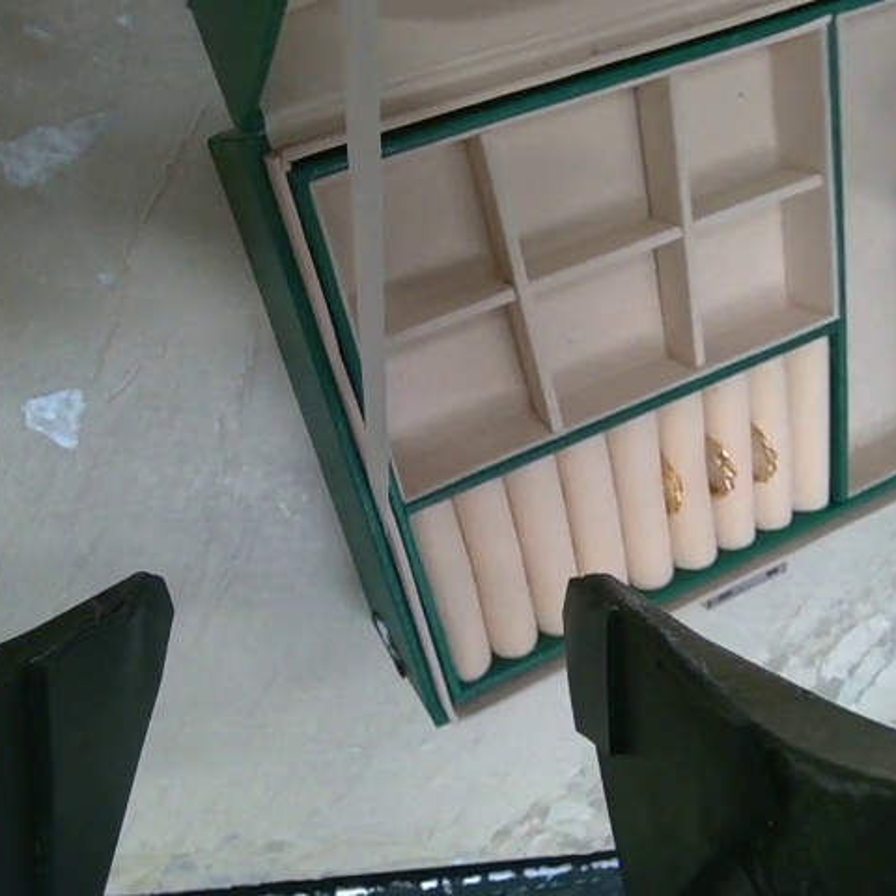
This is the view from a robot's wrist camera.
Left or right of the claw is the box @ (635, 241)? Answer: From what I can see, right.
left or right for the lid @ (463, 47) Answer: Confirmed: right.
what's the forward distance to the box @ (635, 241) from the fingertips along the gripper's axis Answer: I'd say 10.5 cm.
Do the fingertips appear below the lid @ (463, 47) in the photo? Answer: Yes.
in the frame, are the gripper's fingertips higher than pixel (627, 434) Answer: No.
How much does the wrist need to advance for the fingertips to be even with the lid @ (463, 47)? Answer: Roughly 10.1 cm.
